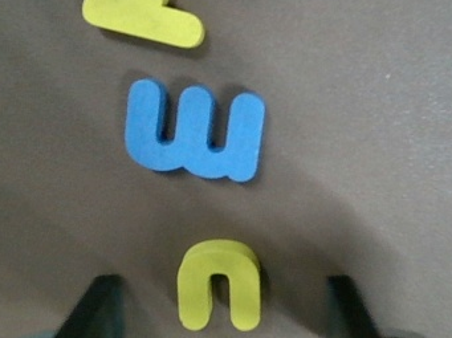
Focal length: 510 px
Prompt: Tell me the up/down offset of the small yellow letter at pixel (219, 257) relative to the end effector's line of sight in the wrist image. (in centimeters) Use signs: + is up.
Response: 2.0

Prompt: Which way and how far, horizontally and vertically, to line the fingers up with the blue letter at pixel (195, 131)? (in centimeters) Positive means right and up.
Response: -0.6, 5.6

